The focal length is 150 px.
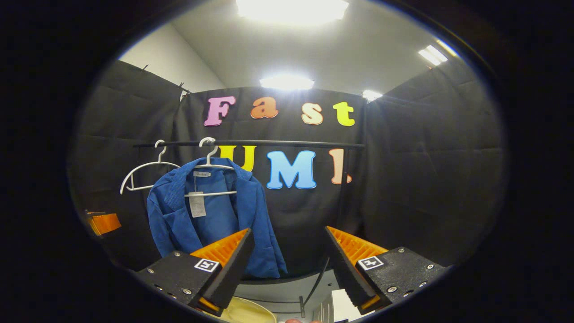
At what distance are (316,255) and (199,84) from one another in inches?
119.22

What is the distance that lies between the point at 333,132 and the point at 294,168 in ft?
1.608

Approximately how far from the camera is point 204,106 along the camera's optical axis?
3.556ft

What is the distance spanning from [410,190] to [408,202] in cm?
9.0

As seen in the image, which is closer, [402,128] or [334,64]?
[402,128]

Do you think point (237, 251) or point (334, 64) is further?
point (334, 64)

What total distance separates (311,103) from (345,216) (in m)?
1.143

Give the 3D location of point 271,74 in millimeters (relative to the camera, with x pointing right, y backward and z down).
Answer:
(-349, -2467, -2189)

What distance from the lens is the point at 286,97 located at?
1.165 metres

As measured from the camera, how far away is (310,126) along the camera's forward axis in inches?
44.93

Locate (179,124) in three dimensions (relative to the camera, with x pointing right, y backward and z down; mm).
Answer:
(-993, -990, -422)

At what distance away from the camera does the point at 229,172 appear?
44.2cm

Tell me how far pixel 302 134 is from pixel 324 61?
6.995ft

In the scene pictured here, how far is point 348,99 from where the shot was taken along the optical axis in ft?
3.937

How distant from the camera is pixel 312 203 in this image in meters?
1.030

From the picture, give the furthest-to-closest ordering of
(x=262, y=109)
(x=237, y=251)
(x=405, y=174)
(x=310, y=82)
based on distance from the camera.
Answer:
(x=310, y=82) > (x=262, y=109) > (x=405, y=174) > (x=237, y=251)

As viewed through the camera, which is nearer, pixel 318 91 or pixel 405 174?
pixel 405 174

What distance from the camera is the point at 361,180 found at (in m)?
1.092

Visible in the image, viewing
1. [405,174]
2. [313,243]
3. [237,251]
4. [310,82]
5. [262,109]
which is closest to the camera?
[237,251]

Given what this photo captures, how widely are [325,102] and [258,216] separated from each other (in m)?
1.205

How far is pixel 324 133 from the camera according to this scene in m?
1.137

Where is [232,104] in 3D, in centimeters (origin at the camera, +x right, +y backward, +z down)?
(-49.6, -112.2, -61.7)

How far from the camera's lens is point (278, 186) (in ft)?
3.428
